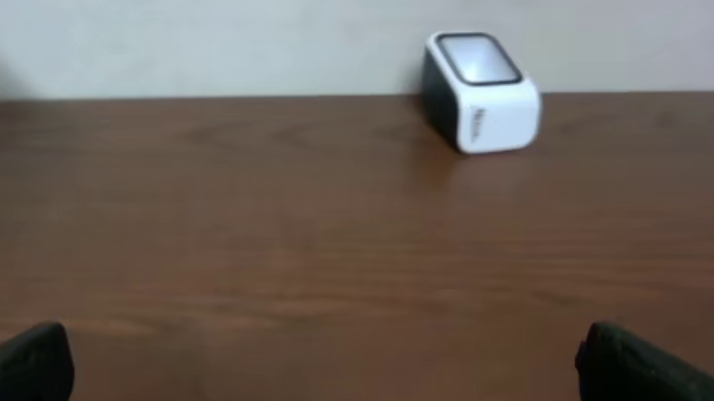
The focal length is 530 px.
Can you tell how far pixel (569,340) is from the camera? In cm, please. 33.4 centimetres.
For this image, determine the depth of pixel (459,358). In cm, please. 31.4 centimetres.
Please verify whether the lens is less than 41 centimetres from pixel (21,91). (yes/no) No.
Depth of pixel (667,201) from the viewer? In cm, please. 47.6 centimetres.
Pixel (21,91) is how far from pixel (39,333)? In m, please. 0.564 metres.
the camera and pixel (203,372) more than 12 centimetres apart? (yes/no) Yes.
